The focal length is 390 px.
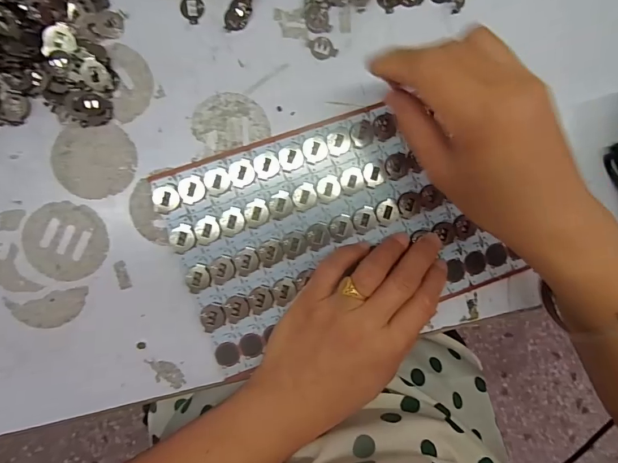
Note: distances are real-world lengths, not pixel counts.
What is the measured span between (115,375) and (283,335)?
4.87 inches

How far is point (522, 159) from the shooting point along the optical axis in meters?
0.182

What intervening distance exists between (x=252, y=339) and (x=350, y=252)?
0.098 m

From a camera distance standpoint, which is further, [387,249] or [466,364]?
[466,364]

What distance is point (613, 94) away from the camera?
0.954ft

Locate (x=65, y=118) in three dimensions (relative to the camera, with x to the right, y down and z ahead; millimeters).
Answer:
(-163, -76, 274)

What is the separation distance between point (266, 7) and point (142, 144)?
0.129 metres

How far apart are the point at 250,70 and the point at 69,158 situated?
0.137 meters

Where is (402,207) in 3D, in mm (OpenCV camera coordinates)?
(71, -18, 291)

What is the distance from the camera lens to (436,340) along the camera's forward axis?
395 millimetres

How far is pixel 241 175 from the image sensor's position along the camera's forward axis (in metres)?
0.279

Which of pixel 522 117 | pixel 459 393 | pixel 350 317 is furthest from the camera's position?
pixel 459 393

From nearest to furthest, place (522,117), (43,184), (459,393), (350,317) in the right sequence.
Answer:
1. (522,117)
2. (350,317)
3. (43,184)
4. (459,393)

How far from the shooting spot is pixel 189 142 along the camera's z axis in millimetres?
282

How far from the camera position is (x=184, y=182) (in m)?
0.278

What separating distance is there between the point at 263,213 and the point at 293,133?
6.2 centimetres

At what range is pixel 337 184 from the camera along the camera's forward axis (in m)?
0.284

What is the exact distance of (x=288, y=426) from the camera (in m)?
0.256

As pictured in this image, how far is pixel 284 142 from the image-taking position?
0.283 metres

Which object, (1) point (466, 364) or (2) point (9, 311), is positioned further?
(1) point (466, 364)

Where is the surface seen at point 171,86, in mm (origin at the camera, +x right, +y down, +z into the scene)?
(-95, -101, 279)

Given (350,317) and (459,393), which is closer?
(350,317)

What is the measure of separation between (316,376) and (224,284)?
0.307 feet
